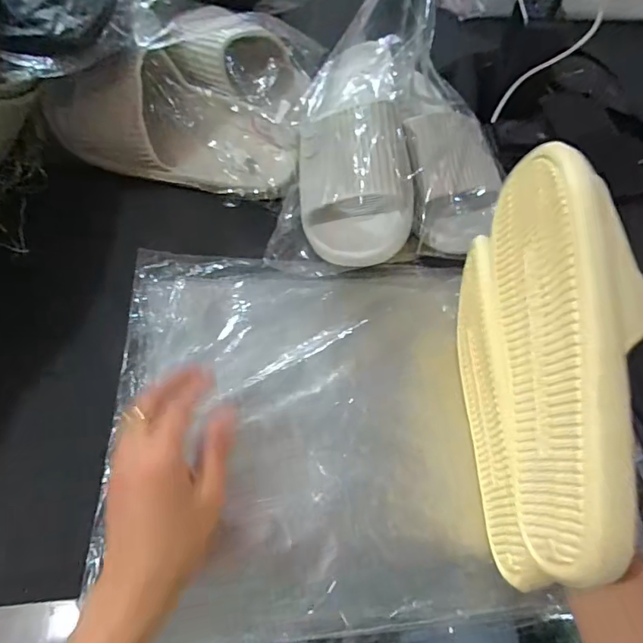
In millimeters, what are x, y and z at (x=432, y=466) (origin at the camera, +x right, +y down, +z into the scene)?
(89, 117, 391)

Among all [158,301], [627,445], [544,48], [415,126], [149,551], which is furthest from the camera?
[544,48]

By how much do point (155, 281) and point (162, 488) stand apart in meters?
0.214

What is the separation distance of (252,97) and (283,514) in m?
0.391

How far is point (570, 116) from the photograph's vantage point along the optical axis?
628 mm

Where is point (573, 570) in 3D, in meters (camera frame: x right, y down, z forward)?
(0.125, 0.123, 0.241)

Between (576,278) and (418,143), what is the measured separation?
0.276m

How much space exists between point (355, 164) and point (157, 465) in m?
0.286

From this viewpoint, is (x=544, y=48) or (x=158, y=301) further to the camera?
(x=544, y=48)

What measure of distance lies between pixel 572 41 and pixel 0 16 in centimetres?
59.3

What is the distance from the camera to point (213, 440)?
0.311m

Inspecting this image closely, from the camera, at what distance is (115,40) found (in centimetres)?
47.0

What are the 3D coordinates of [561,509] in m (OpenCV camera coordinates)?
(0.123, 0.096, 0.249)

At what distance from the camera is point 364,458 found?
15.31 inches

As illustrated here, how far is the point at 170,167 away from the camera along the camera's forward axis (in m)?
0.511

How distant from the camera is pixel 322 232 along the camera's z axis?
1.502 ft

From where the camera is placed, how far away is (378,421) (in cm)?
40.3

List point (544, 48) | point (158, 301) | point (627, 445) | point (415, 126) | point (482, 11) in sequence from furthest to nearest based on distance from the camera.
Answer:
point (482, 11), point (544, 48), point (415, 126), point (158, 301), point (627, 445)

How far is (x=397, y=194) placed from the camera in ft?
1.410

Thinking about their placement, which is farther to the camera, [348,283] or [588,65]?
[588,65]

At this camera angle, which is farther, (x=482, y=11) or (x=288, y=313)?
(x=482, y=11)

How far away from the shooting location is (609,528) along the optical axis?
229 millimetres

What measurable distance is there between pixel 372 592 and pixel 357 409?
133mm
